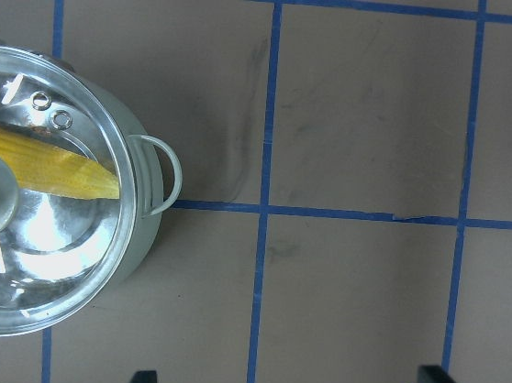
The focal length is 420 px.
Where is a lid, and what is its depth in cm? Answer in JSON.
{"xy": [45, 220], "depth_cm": 42.2}
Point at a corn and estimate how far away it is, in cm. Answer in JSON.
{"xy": [43, 167], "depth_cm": 39.2}
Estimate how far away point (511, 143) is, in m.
0.504
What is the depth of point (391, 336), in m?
0.519
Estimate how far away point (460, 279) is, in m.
0.516
